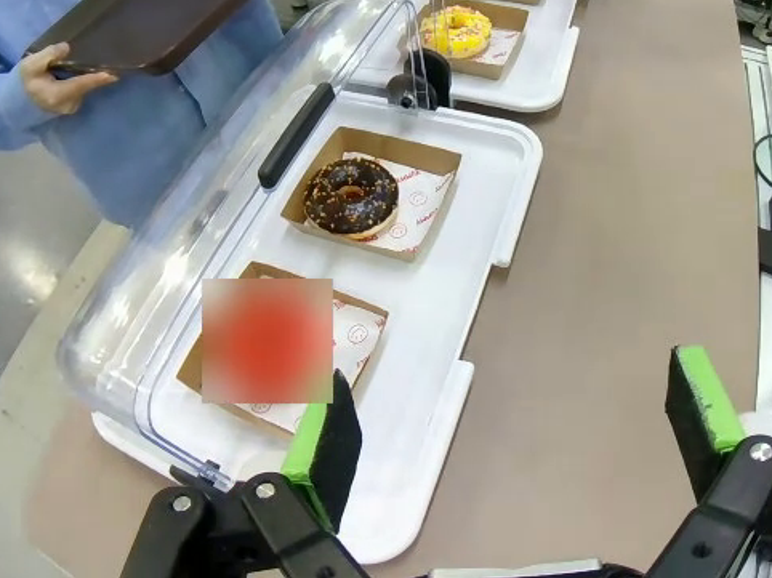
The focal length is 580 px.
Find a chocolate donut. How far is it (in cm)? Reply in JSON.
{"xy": [351, 199], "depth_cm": 54.2}
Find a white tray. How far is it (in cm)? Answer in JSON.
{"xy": [415, 383], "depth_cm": 45.4}
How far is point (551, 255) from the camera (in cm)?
54.2
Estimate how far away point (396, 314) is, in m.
0.497
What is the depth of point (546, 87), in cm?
66.0
